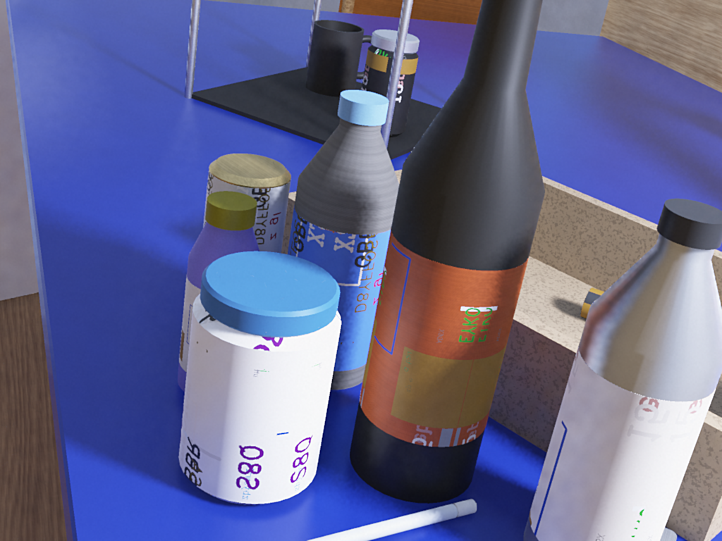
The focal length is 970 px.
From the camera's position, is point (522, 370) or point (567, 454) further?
point (522, 370)

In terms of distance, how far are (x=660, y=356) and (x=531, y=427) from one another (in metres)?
0.19

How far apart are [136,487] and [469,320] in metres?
0.20

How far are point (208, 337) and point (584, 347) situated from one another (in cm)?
18.9

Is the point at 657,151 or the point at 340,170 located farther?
the point at 657,151

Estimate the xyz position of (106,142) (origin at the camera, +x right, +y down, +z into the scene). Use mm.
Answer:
(-264, -132, 1008)

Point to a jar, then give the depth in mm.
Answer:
(258, 376), 491 mm

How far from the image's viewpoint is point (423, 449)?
1.779ft

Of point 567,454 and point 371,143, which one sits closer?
point 567,454

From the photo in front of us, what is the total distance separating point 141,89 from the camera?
1.20 metres

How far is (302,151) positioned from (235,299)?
613 mm

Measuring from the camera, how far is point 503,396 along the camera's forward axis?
25.20 inches

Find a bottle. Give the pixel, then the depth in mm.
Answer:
[637, 391], 460 mm

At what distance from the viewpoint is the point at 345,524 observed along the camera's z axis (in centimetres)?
53.2

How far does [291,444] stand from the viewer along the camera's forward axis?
0.52 meters

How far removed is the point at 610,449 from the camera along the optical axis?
47.6 cm

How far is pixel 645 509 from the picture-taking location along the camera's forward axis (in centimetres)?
48.8

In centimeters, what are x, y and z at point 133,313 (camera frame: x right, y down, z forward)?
(-16.4, 3.1, 70.1)

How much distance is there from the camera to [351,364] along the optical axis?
0.65 m
